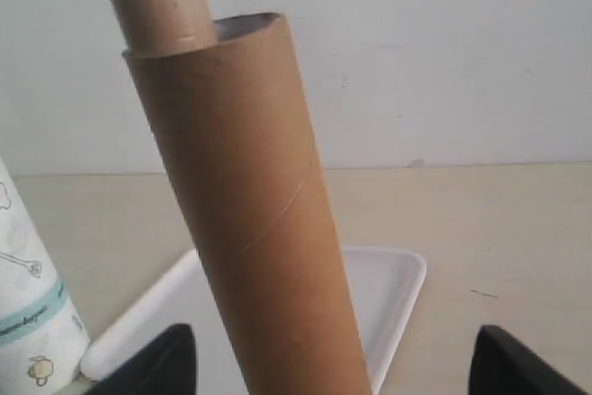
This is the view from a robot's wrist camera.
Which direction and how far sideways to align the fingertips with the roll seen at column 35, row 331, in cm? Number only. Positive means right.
-23
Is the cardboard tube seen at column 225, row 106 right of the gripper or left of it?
left
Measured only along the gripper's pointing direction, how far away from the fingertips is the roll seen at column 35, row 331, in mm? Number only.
273
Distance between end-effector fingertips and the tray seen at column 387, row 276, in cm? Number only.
37
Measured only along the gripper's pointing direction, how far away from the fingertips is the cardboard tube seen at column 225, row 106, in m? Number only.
0.05
